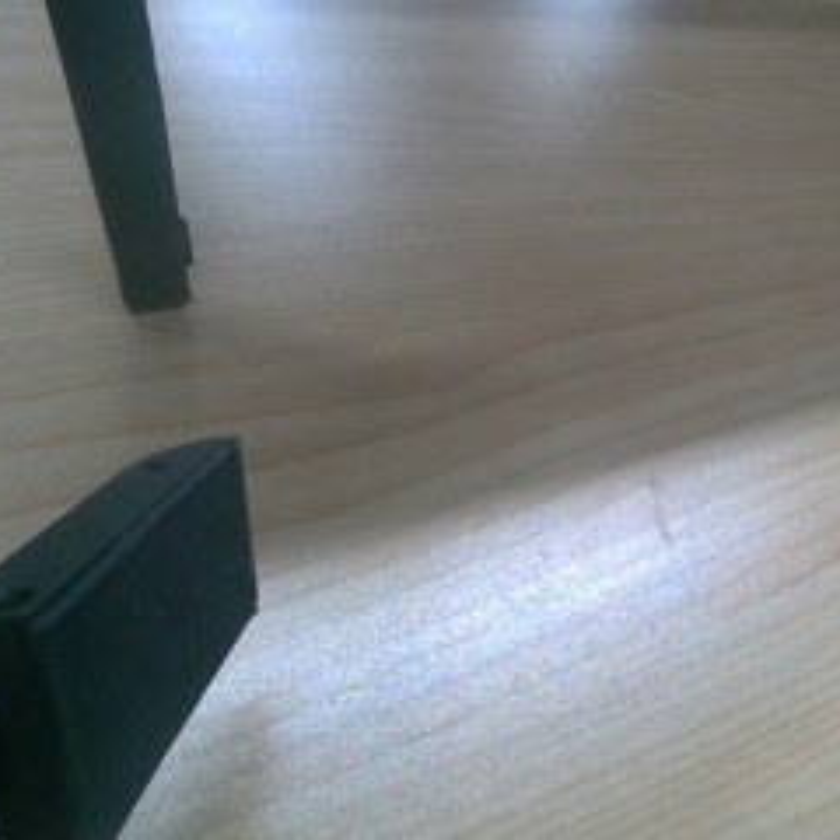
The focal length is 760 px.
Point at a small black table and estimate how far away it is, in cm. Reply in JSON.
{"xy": [127, 159], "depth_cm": 11.9}
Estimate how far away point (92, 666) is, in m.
0.064
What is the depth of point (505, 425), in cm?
15.6
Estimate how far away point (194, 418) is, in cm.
14.0
